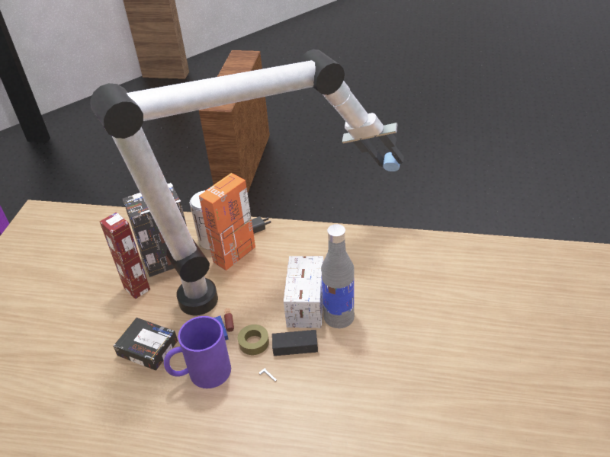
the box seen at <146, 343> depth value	1.19 metres
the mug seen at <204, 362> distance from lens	1.10 metres
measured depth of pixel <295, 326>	1.24 metres
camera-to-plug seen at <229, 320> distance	1.25 metres
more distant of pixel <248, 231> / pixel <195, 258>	Pixel <248, 231>
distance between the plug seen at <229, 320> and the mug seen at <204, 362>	0.16 metres
